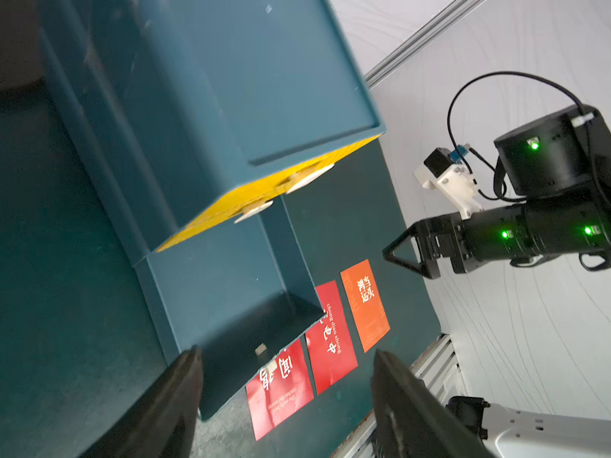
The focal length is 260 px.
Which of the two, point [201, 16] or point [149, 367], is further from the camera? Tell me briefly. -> My answer is point [149, 367].
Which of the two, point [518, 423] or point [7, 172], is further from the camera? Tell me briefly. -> My answer is point [518, 423].
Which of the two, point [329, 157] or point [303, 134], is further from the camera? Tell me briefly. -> My answer is point [329, 157].
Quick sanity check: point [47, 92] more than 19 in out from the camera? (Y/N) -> N
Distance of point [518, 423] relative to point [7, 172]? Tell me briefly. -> I'd say 26.3 in.
